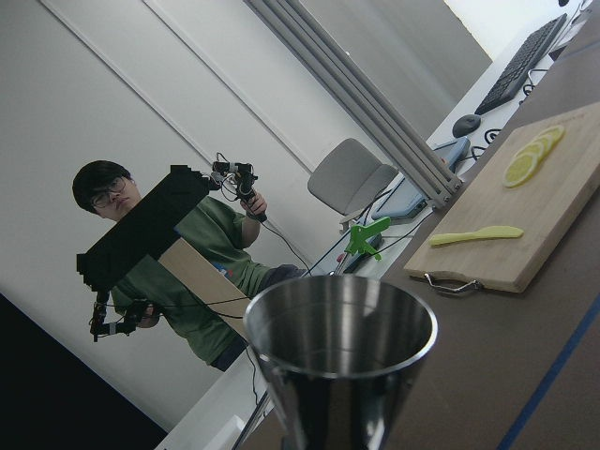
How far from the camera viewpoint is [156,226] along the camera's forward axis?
4.037ft

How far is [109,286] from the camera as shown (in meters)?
1.204

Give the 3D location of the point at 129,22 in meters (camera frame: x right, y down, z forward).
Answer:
(-0.977, -1.177, 2.491)

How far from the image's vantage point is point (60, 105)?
2.361 meters

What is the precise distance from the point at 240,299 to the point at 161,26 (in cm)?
198.3

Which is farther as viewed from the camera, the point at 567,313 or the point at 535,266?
the point at 535,266

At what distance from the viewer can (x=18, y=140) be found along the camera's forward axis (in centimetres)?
229.0

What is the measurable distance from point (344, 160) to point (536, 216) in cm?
184.6

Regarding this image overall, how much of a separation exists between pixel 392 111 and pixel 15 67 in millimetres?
2382

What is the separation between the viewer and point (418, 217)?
1.107 metres

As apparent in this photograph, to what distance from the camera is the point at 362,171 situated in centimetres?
235.7

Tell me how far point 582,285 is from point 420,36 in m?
2.452

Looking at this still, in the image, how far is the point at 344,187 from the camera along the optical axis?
229.2 centimetres

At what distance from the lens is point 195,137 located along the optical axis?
2570 mm

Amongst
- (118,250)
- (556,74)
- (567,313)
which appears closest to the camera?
(567,313)

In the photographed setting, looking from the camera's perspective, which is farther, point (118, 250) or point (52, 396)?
point (52, 396)

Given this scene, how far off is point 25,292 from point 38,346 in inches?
11.67

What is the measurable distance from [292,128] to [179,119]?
0.692 metres

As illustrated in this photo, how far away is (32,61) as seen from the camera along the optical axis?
2.338 m

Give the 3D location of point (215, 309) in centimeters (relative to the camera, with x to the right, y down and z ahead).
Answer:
(-24.7, 23.9, 126.3)

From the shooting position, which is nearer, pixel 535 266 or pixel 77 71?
pixel 535 266

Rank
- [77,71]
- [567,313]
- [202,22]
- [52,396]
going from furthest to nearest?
1. [202,22]
2. [77,71]
3. [52,396]
4. [567,313]

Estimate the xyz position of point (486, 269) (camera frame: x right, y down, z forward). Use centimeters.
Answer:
(22.2, 5.0, 52.2)
